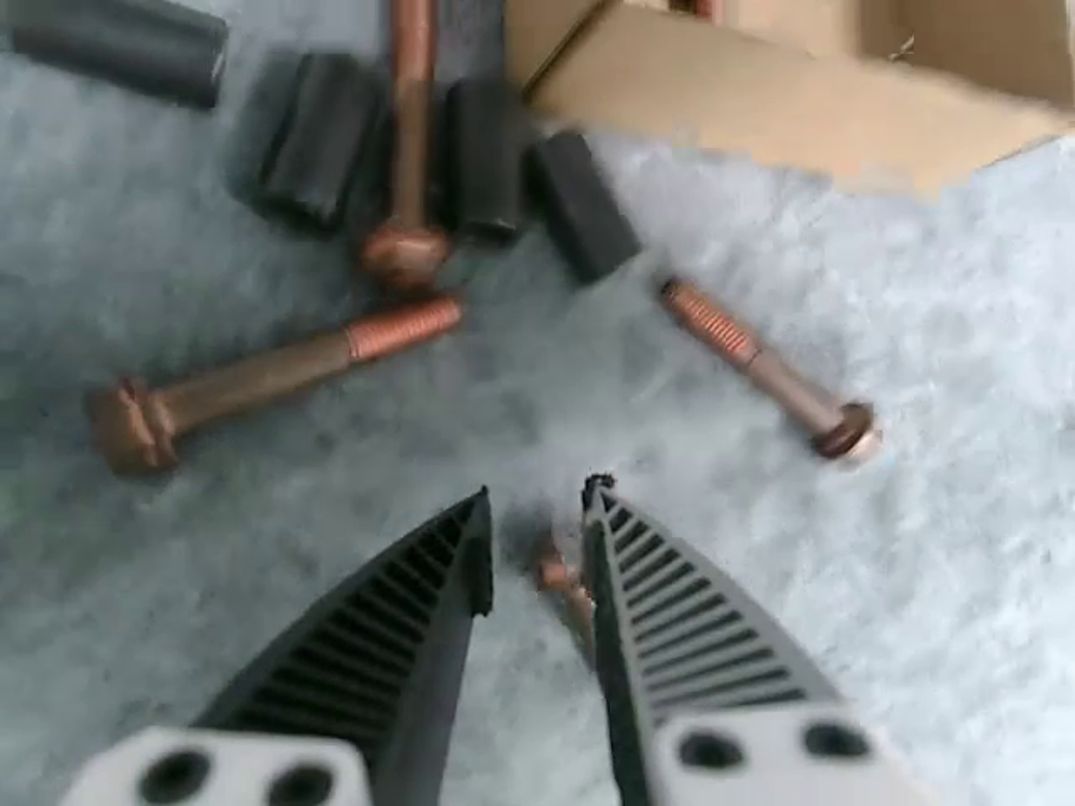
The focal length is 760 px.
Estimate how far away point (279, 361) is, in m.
0.149
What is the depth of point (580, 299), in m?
0.190
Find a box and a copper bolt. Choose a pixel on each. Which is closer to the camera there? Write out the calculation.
Box: at (870, 93), depth ≈ 18.3 cm
Copper bolt: at (842, 427), depth ≈ 21.0 cm
Compare the depths: 18.3 < 21.0
Closer: box
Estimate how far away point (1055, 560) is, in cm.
25.8
